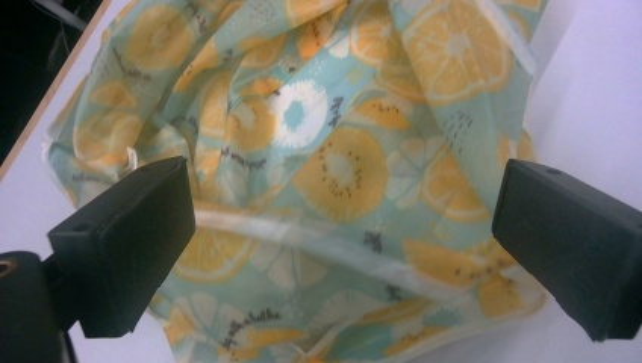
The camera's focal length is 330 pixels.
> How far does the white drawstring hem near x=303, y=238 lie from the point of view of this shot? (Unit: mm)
approximately 114 millimeters
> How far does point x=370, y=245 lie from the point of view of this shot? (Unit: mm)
approximately 107 millimeters
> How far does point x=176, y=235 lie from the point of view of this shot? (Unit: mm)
approximately 85 millimeters
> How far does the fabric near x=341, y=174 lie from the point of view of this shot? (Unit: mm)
approximately 153 millimeters
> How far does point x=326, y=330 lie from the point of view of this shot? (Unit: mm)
approximately 142 millimeters
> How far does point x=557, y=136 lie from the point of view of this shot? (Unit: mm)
approximately 152 millimeters
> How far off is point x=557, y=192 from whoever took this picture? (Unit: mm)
approximately 71 millimeters
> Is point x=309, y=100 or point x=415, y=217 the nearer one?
point x=415, y=217
